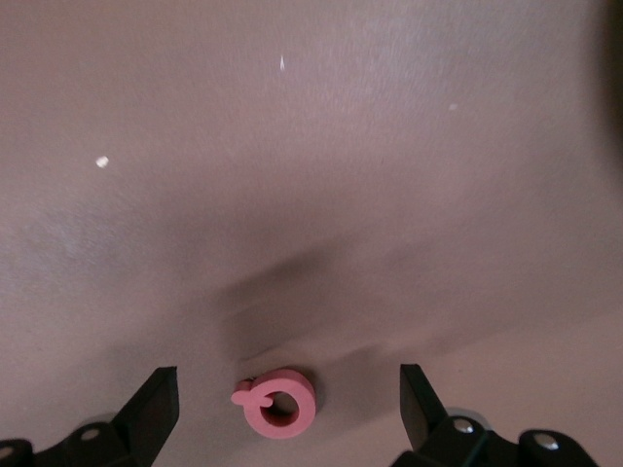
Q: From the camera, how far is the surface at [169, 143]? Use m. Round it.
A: 0.15 m.
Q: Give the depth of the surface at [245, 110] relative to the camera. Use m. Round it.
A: 0.15 m.
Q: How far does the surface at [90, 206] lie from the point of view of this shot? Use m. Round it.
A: 0.16 m.
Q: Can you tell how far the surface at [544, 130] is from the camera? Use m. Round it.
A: 0.15 m.
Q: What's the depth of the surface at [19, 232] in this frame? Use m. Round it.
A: 0.16 m.
